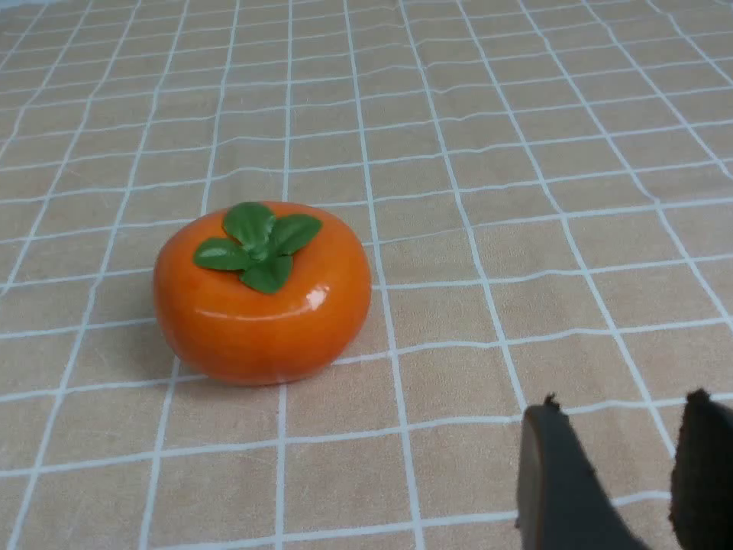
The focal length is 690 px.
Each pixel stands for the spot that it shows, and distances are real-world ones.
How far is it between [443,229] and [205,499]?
18.7 centimetres

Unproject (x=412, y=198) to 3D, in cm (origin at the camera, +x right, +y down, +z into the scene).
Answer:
(2.6, -4.4, 39.4)

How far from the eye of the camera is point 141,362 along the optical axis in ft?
1.031

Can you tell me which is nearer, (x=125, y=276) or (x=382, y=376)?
(x=382, y=376)

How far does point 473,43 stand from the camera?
1.801 feet

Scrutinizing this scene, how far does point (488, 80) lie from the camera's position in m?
0.500

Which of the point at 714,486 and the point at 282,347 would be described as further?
the point at 282,347

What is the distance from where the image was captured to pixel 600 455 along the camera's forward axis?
26.0 centimetres

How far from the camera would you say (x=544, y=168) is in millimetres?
409

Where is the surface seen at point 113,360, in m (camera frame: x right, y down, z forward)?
(-0.116, 0.039, 0.316)

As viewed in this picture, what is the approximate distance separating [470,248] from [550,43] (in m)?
0.259

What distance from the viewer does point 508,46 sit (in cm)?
53.9

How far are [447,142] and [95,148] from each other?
23.7 centimetres

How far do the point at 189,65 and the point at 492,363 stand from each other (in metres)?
0.390

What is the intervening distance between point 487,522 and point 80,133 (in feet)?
1.292

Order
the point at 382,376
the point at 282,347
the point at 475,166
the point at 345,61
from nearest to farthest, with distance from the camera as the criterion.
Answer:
the point at 282,347 → the point at 382,376 → the point at 475,166 → the point at 345,61

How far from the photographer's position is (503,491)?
250mm

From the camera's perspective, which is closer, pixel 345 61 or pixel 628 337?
pixel 628 337

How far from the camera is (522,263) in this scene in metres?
0.346

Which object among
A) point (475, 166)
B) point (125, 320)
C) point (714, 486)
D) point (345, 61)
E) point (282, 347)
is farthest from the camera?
point (345, 61)

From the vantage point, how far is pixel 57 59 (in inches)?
23.48

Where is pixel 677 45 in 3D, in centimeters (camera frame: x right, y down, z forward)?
(22.7, -16.8, 51.7)
